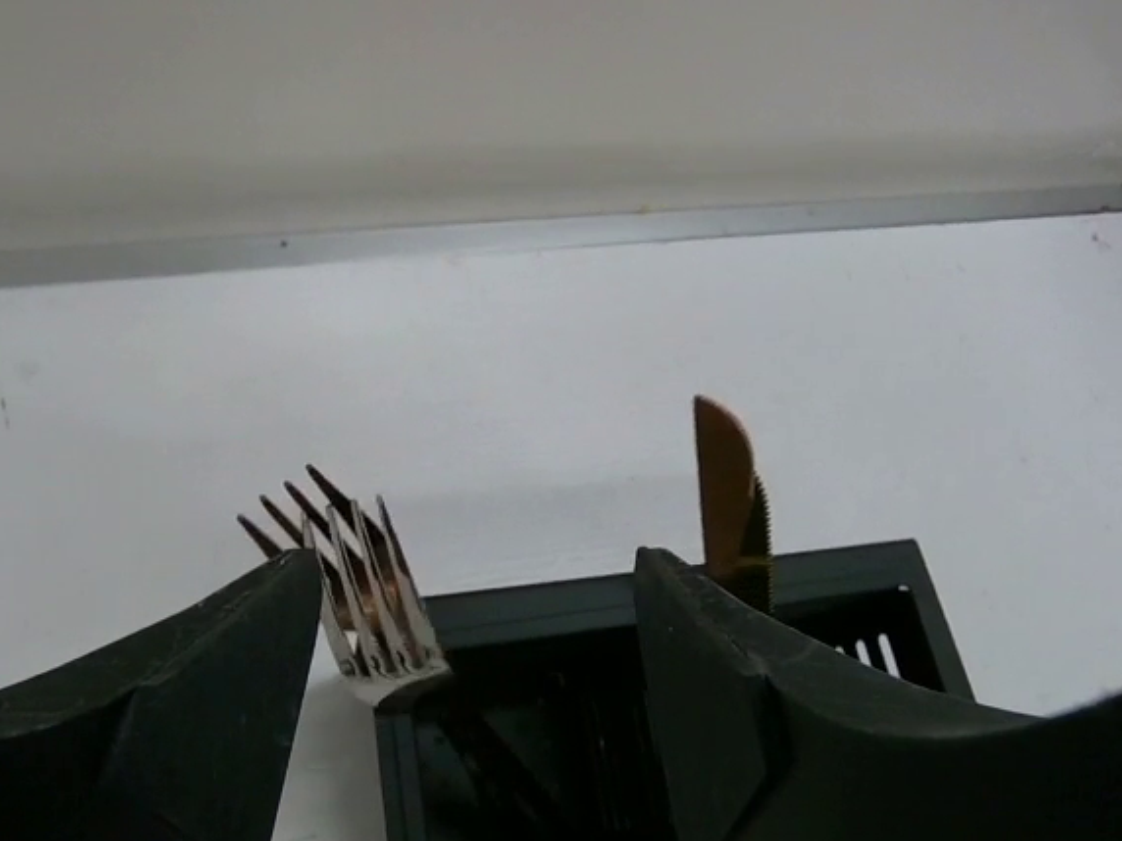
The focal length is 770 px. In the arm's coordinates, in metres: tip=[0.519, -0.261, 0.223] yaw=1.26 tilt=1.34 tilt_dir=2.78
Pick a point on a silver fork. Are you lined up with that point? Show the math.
Silver fork: pixel (375, 626)
Spot straight below the gripper: (441, 622)
Error right in the image ≈ -0.016 m
Error up in the image ≈ -0.002 m
Image right, in the arm's axes = (cos(yaw), sin(yaw)) = (cos(1.26), sin(1.26)) = (0.306, 0.952)
Image up, in the arm's axes = (-sin(yaw), cos(yaw)) = (-0.952, 0.306)
Move = error right × image right + error up × image up = -0.016 × (0.306, 0.952) + (-0.002) × (-0.952, 0.306) = (-0.003, -0.016) m
New position = tip + move = (0.519, -0.261) + (-0.003, -0.016) = (0.516, -0.277) m
Distance to move = √((-0.003)² + (-0.016)²) = 0.016 m
Lined up (within 0.02 m)? 0.016 < 0.02, so yes
